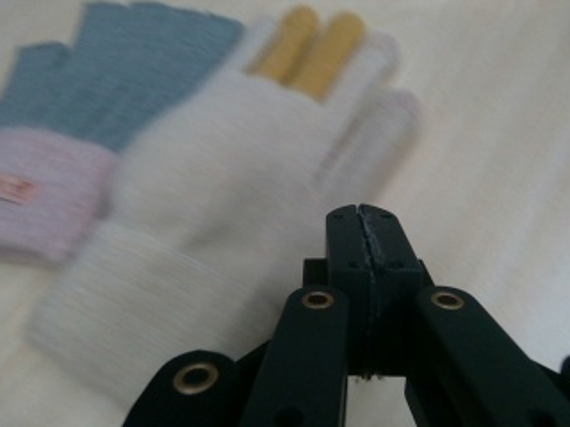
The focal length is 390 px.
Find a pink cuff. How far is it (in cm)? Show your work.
Pixel: (29, 173)
Opposite edges: (20, 261), (34, 130)
Span in pixels = √((34 − 20)² + (261 − 130)²) = 132 px
Real span ≈ 5.6 cm
Distance from the camera = focal length × real span / span in pixels = 390 × 5.6 / 132 = 16.5 cm
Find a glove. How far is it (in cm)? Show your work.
Pixel: (264, 153)
Opposite edges: (95, 386), (360, 24)
Span in pixels = √((360 − 95)² + (386 − 24)²) = 449 px
Real span ≈ 20.0 cm
Distance from the camera = focal length × real span / span in pixels = 390 × 20.0 / 449 = 17.4 cm
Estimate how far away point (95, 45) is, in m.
0.204
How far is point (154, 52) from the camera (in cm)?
19.8
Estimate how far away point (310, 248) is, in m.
0.156
